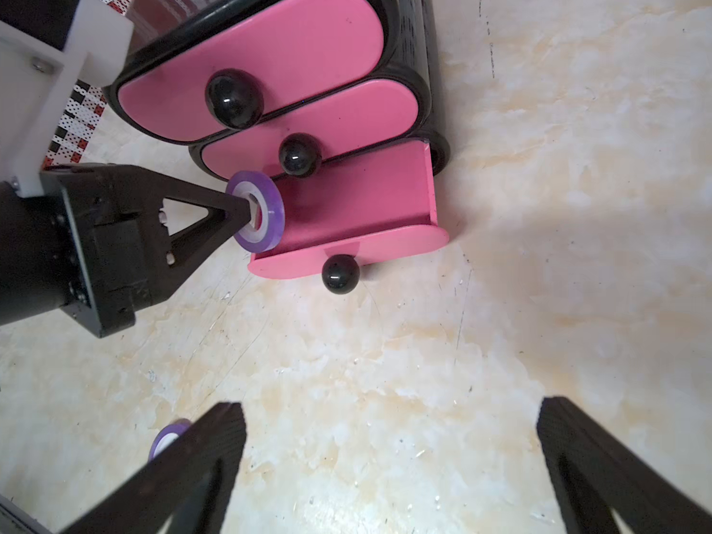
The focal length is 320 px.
**Is the breadth of the glossy black knob at x=232, y=90 smaller than 1.7cm?**
No

**how far away is the purple tape roll at x=251, y=185 from the camera in this shot
I need it in centimeters.**
22.7cm

**At what distance from the camera does the glossy black knob at x=232, y=90 appear? I need it in centimeters.**
17.8cm

